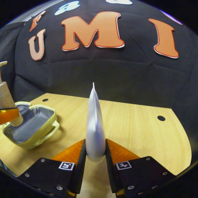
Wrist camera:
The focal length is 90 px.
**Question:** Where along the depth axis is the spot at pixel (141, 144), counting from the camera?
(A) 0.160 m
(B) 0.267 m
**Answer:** B

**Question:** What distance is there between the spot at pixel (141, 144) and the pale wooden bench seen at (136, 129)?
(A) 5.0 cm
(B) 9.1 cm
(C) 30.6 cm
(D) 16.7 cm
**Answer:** B

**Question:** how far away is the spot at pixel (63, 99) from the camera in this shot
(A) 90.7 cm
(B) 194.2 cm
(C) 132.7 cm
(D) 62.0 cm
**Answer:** D

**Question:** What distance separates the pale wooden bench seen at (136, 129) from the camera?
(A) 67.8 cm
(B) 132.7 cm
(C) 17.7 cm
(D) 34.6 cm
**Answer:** D

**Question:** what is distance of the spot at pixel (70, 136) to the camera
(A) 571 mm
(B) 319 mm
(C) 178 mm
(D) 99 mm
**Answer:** B

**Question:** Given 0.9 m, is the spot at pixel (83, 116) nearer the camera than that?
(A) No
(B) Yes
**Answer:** B

